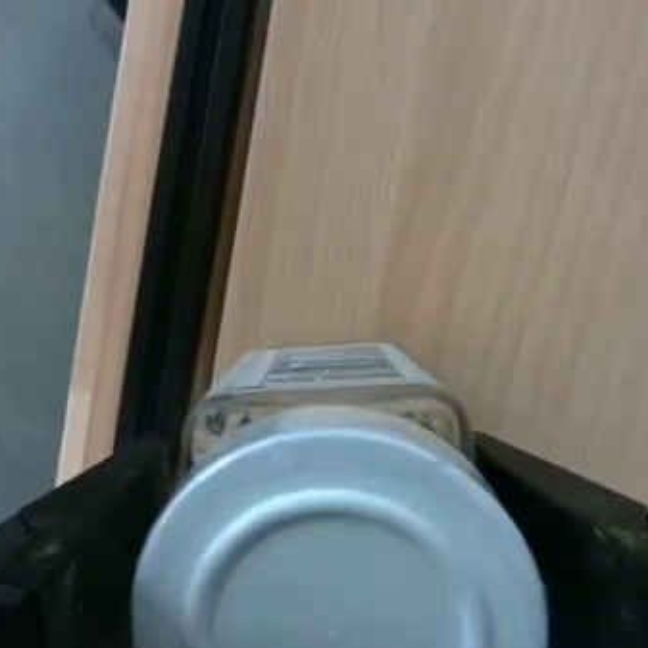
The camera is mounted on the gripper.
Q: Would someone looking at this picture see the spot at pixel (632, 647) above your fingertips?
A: No.
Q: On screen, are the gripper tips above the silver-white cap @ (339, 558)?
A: Yes.
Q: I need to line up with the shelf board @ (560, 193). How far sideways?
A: Right 6.7 cm.
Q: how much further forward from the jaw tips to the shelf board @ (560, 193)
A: Approx. 6.5 cm.
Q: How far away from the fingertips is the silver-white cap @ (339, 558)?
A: Approx. 4.4 cm.
